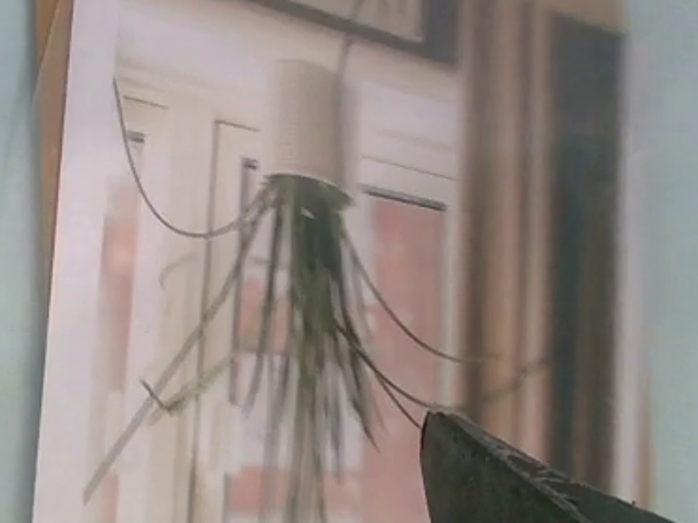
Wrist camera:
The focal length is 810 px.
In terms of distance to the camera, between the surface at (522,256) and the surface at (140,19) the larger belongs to the surface at (522,256).
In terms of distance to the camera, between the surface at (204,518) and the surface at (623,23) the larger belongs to the surface at (623,23).
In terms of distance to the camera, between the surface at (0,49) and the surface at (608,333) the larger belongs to the surface at (608,333).
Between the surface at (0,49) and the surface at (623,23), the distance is 30.4 centimetres.
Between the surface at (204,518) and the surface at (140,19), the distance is 16.7 centimetres.
